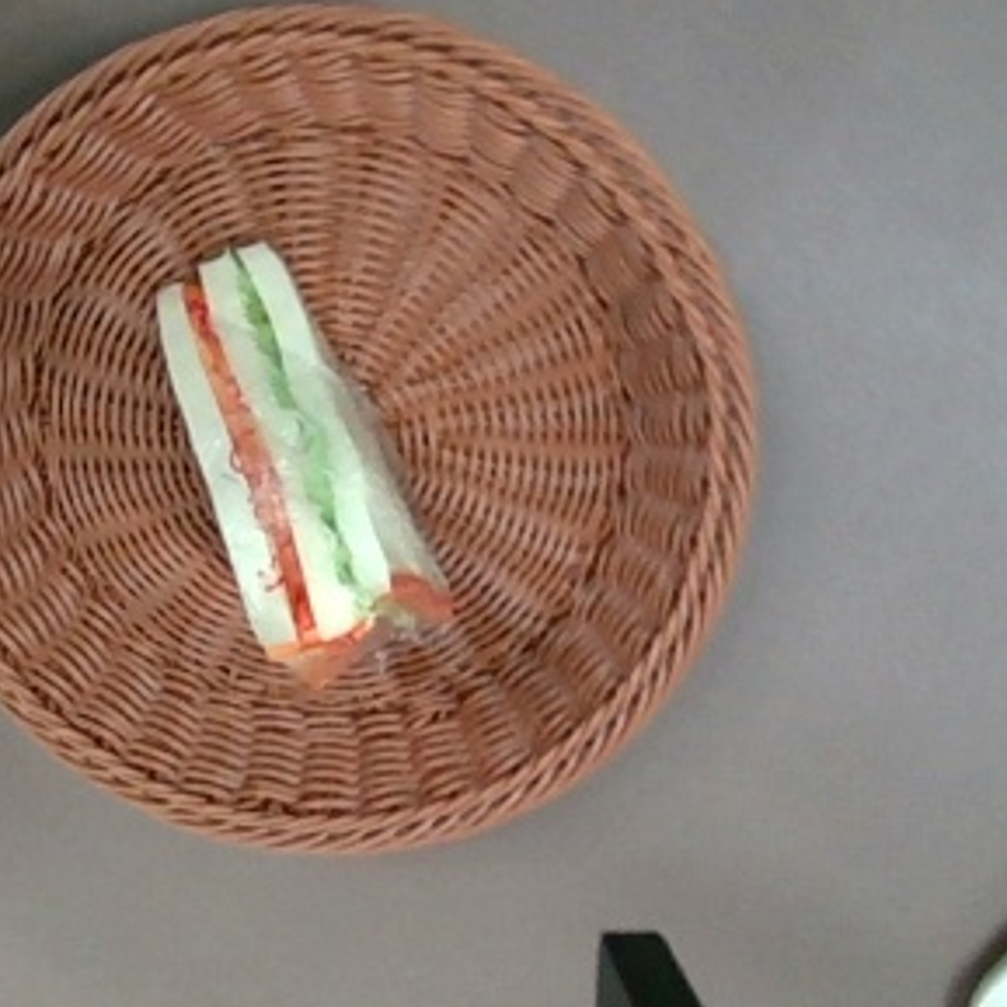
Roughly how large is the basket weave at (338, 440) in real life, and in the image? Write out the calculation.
True span ~ 29.3 cm
Edges: (20, 122), (628, 731)
Apparent span = sqrt((628 - 20)**2 + (731 - 122)**2) = 861 px
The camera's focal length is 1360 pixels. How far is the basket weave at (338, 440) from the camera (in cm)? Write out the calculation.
Depth = focal length * true span / apparent span = 1360 * 29.3 / 861 = 46.3 cm
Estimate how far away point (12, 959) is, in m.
0.586
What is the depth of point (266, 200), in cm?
48.0
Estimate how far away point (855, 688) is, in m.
0.529
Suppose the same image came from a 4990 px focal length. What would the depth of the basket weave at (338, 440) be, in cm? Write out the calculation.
Depth = focal length * true span / apparent span = 4990 * 29.3 / 861 = 169.8 cm
